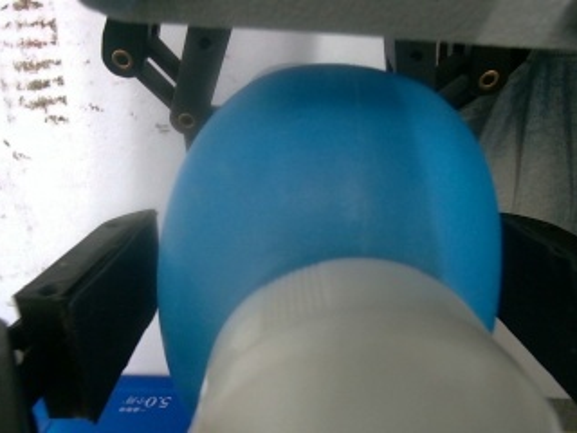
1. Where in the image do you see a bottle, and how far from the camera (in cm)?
<327, 197>, 6.5 centimetres
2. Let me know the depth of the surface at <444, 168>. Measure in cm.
7.0 centimetres
